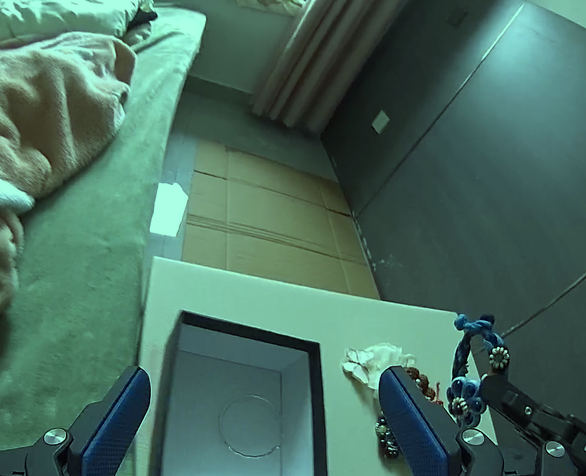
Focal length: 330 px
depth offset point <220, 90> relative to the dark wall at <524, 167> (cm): 83.6
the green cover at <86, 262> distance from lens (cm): 23.3
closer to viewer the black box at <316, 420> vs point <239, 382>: black box at <316, 420>
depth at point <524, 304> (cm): 63.3
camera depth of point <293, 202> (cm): 124.5
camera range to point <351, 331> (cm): 33.0
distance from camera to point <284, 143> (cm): 156.2
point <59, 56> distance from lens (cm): 27.1
